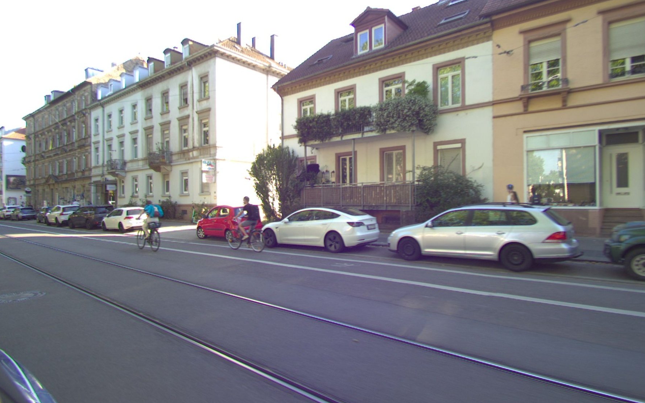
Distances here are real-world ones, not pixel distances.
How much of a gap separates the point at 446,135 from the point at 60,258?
14592 mm

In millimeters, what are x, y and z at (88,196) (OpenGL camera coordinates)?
(-26898, 588, -40679)

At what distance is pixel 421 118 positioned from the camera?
1500 centimetres

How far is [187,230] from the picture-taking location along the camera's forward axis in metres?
22.0

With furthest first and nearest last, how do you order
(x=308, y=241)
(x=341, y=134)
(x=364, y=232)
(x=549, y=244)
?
(x=341, y=134)
(x=308, y=241)
(x=364, y=232)
(x=549, y=244)

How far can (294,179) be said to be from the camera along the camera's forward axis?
18.9 metres

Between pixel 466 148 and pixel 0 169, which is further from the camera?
pixel 0 169

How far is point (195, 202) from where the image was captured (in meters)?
27.2

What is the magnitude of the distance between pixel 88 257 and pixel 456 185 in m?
12.8

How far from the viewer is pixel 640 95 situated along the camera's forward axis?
1180cm

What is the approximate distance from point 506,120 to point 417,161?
12.4 ft

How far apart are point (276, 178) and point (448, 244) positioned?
474 inches

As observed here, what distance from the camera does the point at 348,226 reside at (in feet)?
36.6

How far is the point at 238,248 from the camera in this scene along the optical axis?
12.4 metres

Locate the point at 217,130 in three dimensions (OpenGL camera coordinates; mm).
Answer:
(-7537, 4964, -25658)

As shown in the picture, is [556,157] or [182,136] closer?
[556,157]

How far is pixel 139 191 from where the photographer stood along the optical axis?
109 feet

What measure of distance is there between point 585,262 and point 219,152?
22.2 meters

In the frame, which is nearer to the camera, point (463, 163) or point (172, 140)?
point (463, 163)

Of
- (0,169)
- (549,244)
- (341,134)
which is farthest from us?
(0,169)

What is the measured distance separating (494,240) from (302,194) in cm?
1143

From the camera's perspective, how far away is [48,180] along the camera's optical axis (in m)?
49.0

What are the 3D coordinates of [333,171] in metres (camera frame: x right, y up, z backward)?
(0.60, 1.55, -19.30)
